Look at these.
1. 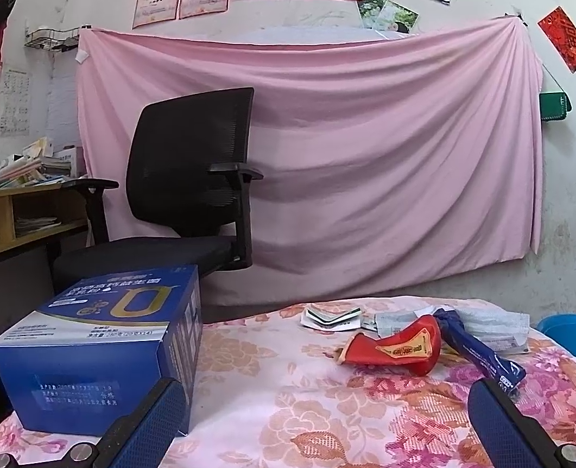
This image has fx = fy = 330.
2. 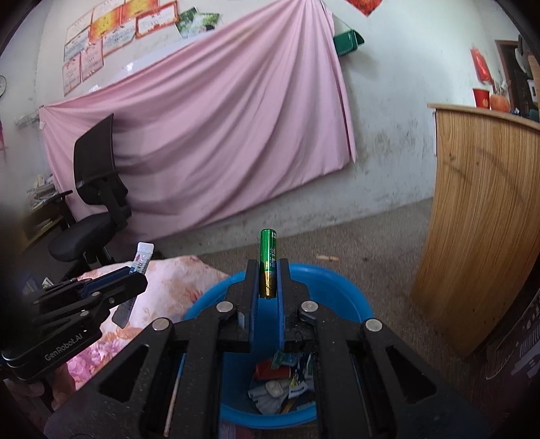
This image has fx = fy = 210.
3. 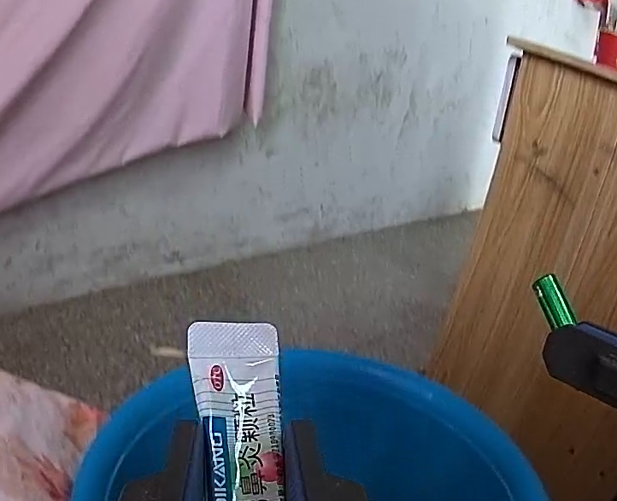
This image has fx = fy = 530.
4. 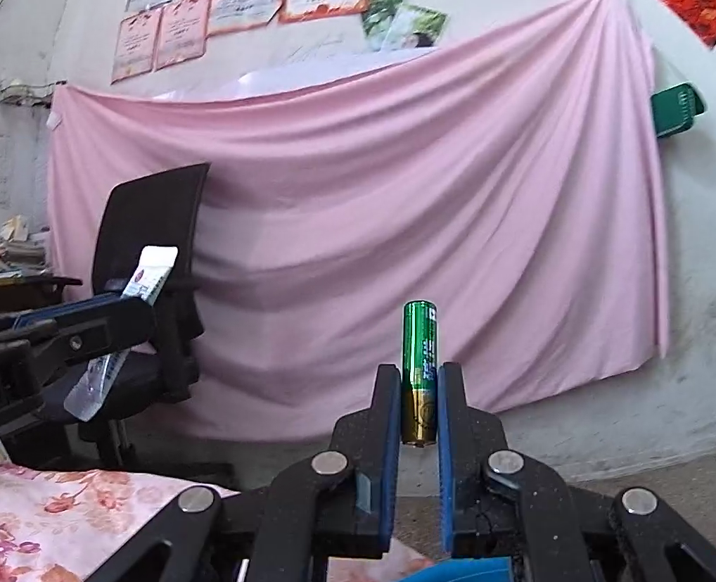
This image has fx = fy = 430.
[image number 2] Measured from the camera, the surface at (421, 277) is 22.0 in away.
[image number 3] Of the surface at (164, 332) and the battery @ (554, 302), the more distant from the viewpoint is the surface at (164, 332).
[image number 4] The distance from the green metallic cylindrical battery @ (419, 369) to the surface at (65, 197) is 56.2 in.
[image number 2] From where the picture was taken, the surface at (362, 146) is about 42.3 in away.
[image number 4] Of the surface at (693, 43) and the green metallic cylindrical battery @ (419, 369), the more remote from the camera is the surface at (693, 43).
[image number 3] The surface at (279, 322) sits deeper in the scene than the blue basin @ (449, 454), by 34.3 in.
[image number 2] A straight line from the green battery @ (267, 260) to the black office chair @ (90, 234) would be 32.8 in long.
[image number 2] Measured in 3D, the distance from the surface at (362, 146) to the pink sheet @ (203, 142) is 34.9 in.
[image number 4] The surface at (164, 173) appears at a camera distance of 42.0 in.
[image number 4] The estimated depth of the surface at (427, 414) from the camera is 4.3 in.
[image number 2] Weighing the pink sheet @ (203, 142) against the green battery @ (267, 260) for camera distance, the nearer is the green battery.
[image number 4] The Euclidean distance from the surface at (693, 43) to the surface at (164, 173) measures 65.3 in.
